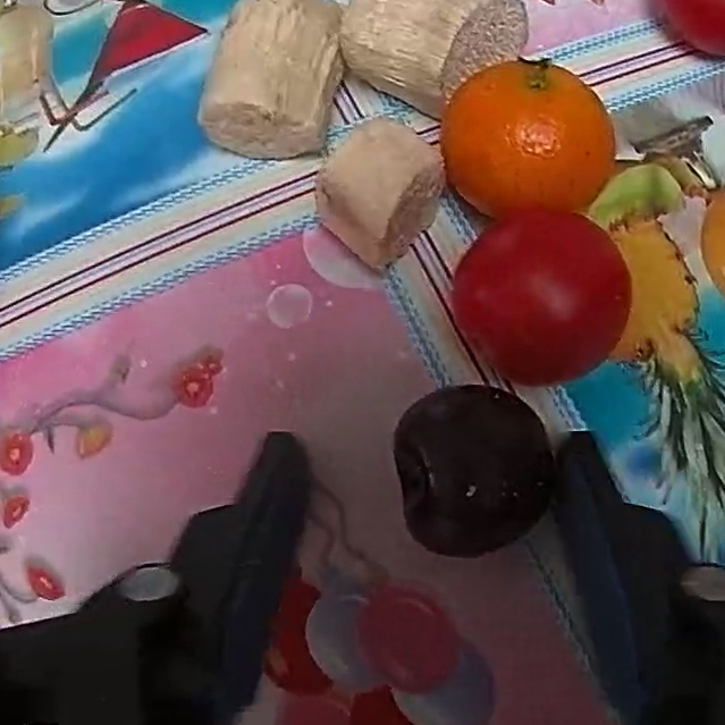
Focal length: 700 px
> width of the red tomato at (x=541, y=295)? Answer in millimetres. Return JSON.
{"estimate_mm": 31}
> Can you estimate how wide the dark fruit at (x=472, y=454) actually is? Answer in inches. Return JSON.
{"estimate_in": 1.0}
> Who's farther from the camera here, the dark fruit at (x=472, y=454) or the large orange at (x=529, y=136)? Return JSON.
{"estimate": "large orange"}
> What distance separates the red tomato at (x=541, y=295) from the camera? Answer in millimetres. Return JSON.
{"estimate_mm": 115}
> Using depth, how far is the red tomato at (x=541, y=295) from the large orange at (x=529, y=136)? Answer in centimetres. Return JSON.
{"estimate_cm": 3.1}
